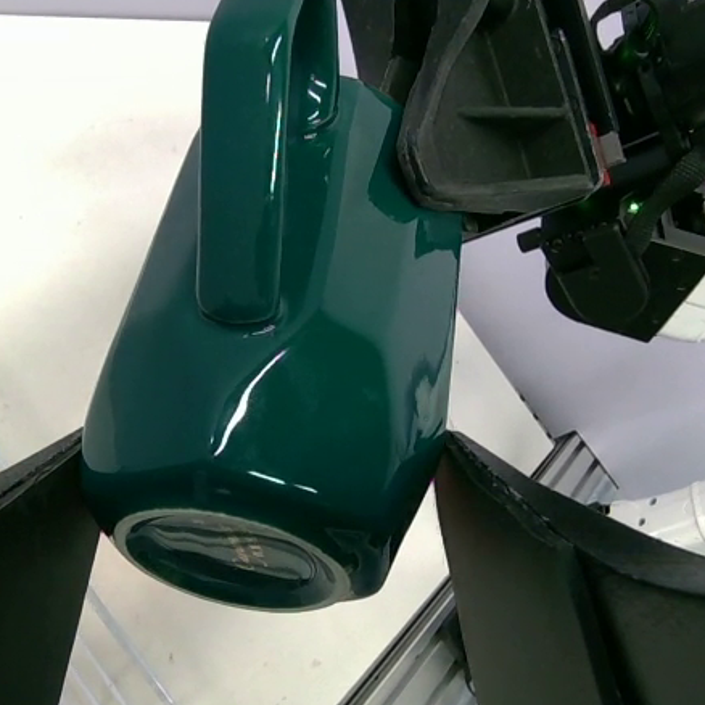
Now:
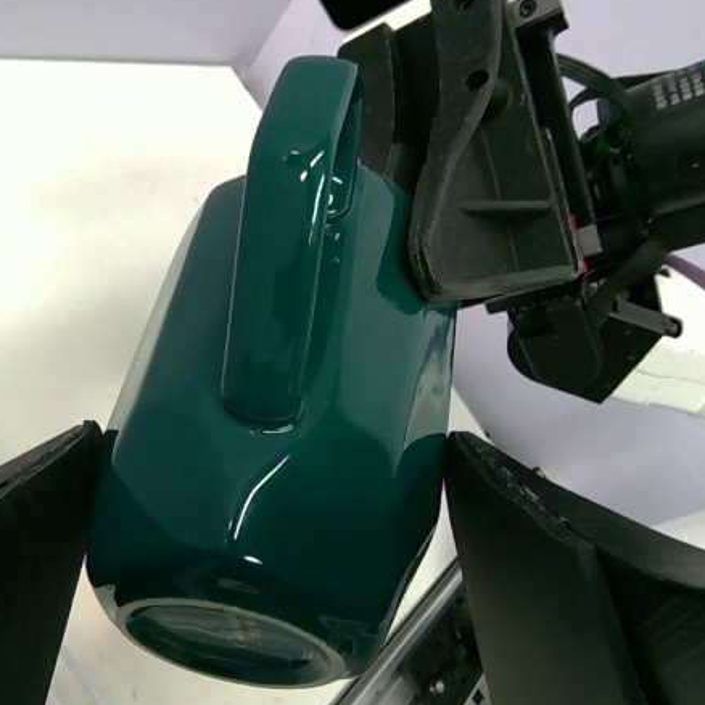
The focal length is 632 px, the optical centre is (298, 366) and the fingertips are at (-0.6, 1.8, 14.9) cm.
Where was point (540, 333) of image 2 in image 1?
[578, 267]
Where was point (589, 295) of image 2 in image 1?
[628, 219]
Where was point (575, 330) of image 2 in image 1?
[616, 259]
